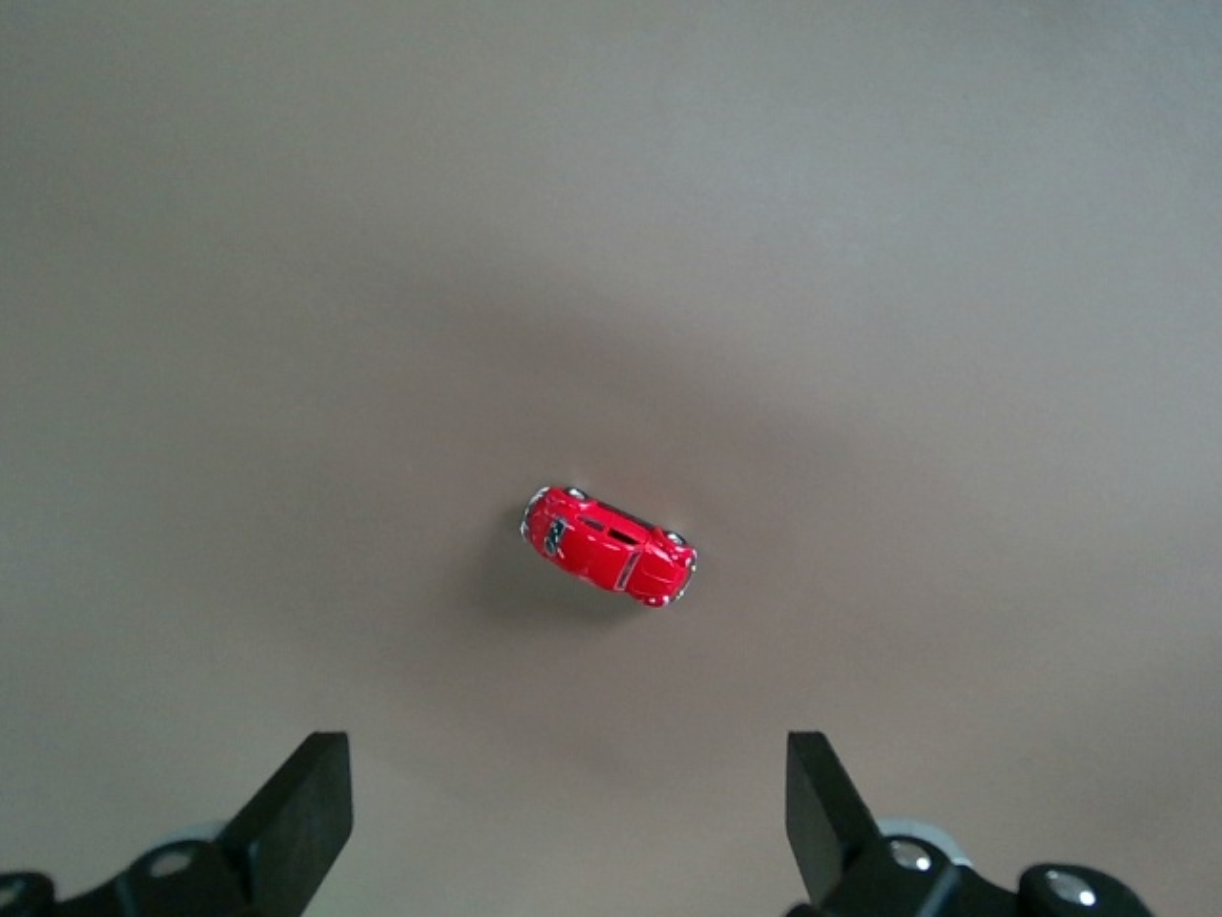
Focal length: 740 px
<question>What is the distance between the camera and the toy in inches? Leave out the unit.</question>
<answer>17.5</answer>
<question>wondering how long the toy is
In inches, please. Leave out the unit.</question>
<answer>4.4</answer>
<question>Planning a pinch grasp on the toy: how wide is it in inches? Leave out the unit.</question>
<answer>1.9</answer>
